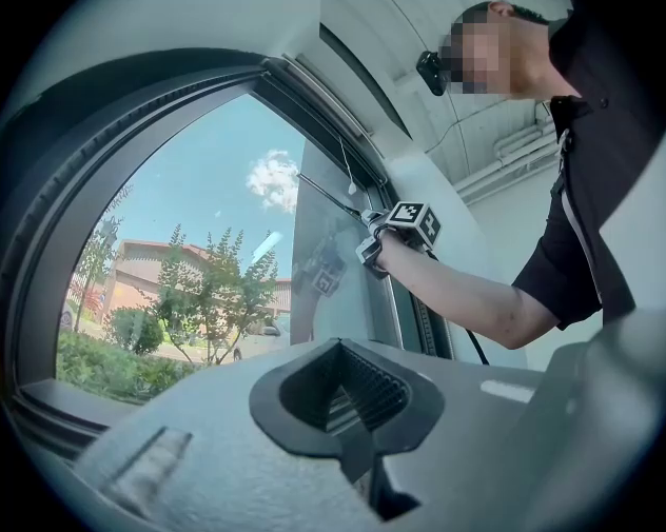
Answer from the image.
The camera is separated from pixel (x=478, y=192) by 138 cm.
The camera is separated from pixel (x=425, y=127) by 116 cm.
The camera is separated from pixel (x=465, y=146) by 128 cm.
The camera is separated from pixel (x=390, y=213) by 29 cm.
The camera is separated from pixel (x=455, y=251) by 47 cm.
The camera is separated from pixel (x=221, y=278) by 26 cm.
